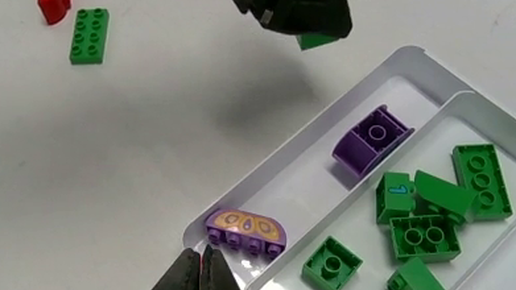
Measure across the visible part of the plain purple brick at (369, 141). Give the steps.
Actual size ≈ 5.5 cm
Opposite edges: (344, 166), (395, 118)
Size in pixels = √((395 − 344)² + (166 − 118)²) = 70 px
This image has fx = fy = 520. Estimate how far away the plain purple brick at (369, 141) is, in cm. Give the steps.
Depth = focal length × actual size ÷ size in pixels = 520 × 5.5 ÷ 70 = 40.9 cm
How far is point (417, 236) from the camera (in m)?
0.39
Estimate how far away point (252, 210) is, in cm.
43.3
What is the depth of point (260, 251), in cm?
40.6
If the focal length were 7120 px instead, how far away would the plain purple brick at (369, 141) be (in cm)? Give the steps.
Depth = focal length × actual size ÷ size in pixels = 7120 × 5.5 ÷ 70 = 559.4 cm
